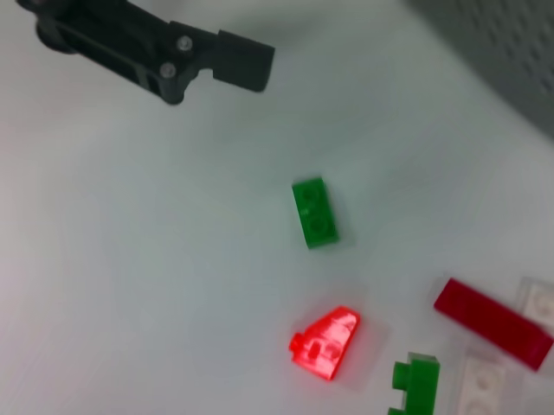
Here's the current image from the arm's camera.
Input: For a two-finger grasp, how wide is the green block at pixel column 310, row 194?
Output: approximately 0.016 m
Input: Estimate the physical length of the green block at pixel column 310, row 194 from the picture.
Output: approximately 0.032 m
